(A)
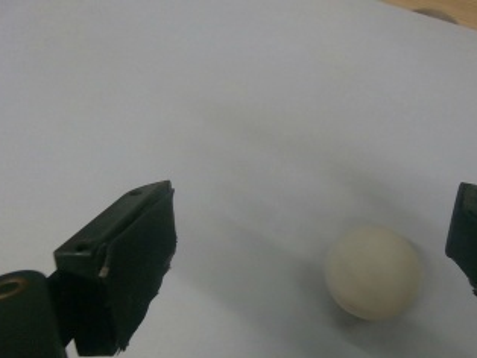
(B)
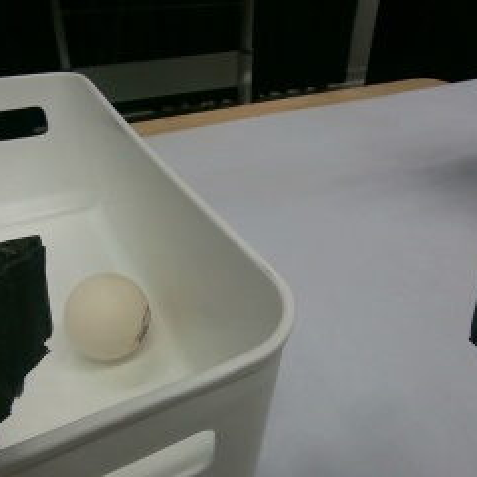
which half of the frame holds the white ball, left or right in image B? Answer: left
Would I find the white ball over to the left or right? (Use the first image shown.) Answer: right
